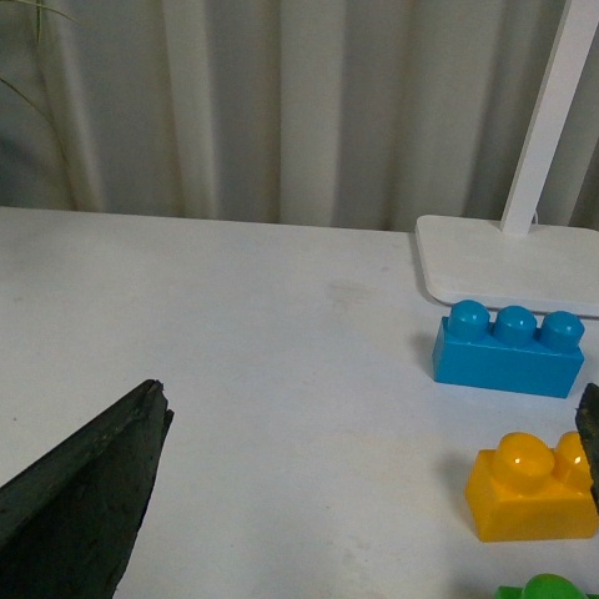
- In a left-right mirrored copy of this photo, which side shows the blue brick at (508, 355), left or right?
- Left.
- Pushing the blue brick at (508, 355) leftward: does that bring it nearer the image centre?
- Yes.
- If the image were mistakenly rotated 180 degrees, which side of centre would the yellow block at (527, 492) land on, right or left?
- Left.
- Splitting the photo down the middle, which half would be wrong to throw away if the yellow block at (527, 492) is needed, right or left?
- Right.
